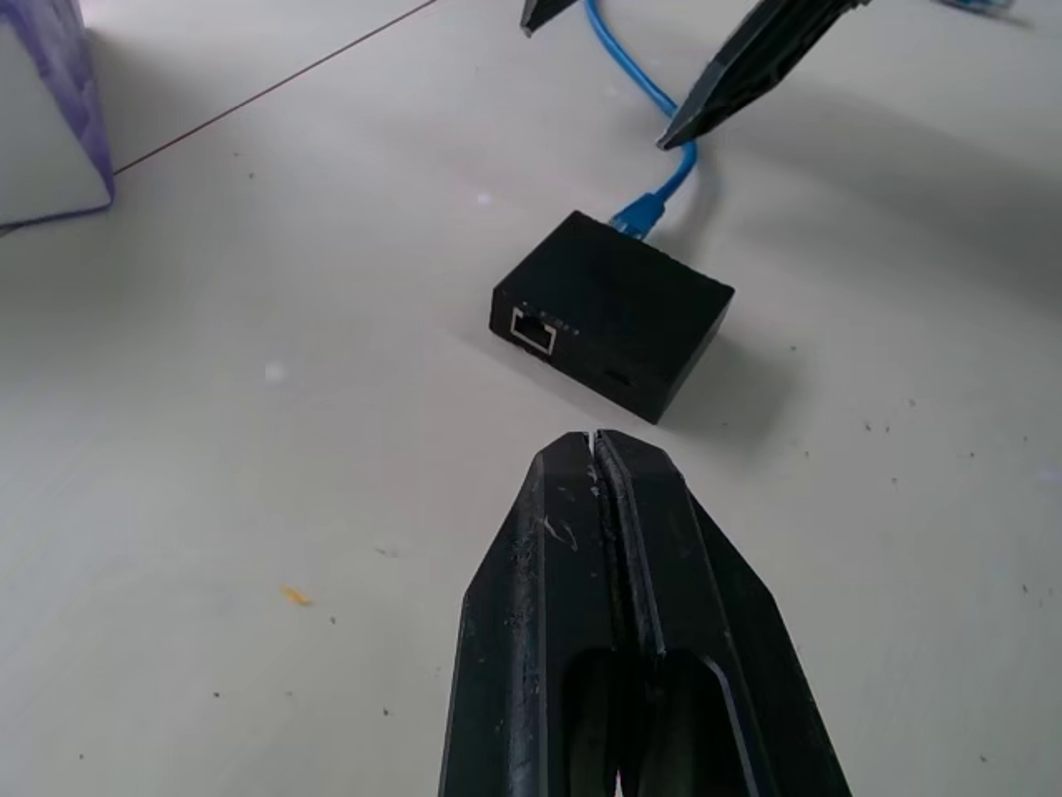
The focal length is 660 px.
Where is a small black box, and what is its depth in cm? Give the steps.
Position in the image: (624, 319)
Edge pixels: (525, 260), (698, 359)
Size in the image = sqrt((698 - 525)^2 + (359 - 260)^2) = 199 px
True size ≈ 5.7 cm
Distance from the camera = focal length * true size / size in the image = 660 * 5.7 / 199 = 18.9 cm
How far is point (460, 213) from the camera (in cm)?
22.4
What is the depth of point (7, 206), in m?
0.191
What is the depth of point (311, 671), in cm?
13.7
